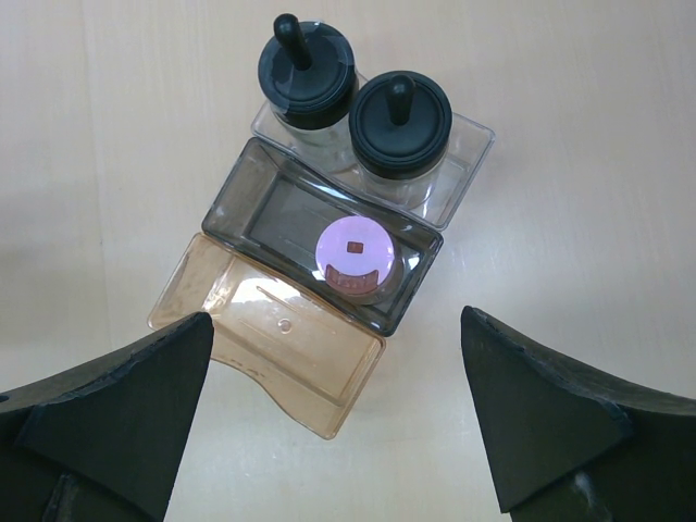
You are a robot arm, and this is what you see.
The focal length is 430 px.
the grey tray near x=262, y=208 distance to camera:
37.2 centimetres
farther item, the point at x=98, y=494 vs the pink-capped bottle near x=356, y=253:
the pink-capped bottle near x=356, y=253
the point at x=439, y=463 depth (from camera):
34.1 centimetres
